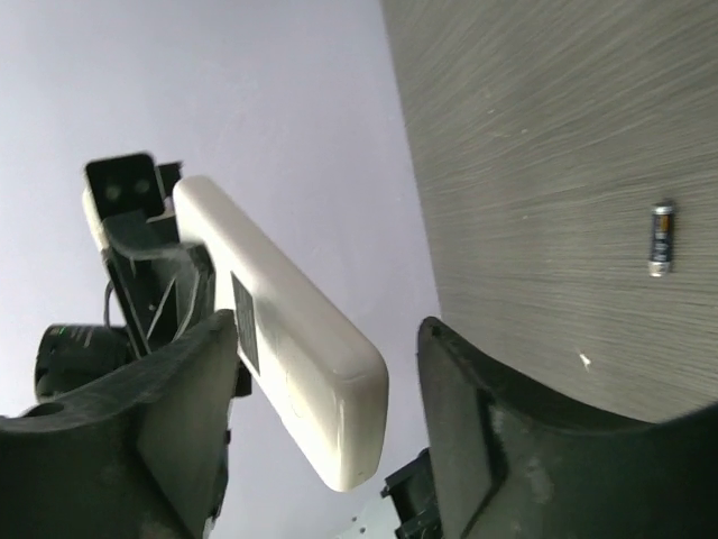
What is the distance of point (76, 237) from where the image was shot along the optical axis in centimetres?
68.2

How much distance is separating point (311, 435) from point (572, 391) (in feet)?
1.091

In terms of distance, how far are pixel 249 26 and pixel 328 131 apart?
0.194 meters

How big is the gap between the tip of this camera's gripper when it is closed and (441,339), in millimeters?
43

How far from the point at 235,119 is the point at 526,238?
482mm

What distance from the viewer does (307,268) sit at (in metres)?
0.748

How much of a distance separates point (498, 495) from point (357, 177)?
2.325 ft

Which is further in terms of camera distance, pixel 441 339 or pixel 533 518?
pixel 441 339

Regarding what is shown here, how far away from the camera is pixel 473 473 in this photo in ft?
0.275

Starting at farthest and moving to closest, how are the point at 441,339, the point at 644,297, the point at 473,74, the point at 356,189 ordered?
the point at 356,189 → the point at 473,74 → the point at 644,297 → the point at 441,339

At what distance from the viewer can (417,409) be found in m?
0.792

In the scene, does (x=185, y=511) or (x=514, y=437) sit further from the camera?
(x=185, y=511)

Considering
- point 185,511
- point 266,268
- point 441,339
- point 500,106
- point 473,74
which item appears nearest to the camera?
point 185,511

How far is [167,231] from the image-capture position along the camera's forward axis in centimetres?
25.8

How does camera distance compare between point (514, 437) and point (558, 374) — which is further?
point (558, 374)

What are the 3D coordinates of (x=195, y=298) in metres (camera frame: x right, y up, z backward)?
(-0.064, -0.011, -0.185)

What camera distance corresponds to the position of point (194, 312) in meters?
0.193

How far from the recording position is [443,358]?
10.7cm

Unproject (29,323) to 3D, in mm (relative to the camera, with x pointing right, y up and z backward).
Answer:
(-477, -79, -675)

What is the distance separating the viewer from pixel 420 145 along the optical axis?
2.111ft

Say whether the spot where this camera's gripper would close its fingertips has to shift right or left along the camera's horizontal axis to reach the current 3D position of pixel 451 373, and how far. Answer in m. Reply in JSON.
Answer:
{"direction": "right", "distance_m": 0.029}

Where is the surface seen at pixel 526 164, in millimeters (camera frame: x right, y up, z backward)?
(137, 87, -406)

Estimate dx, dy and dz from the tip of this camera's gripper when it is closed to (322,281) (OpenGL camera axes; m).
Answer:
(-0.047, -0.001, -0.605)

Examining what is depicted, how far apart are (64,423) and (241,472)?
0.744 meters

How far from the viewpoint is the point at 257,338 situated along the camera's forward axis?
158 millimetres

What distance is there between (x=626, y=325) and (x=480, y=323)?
0.797ft

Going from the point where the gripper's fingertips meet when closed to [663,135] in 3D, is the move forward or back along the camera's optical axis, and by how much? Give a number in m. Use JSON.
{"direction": "forward", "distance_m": 0.121}
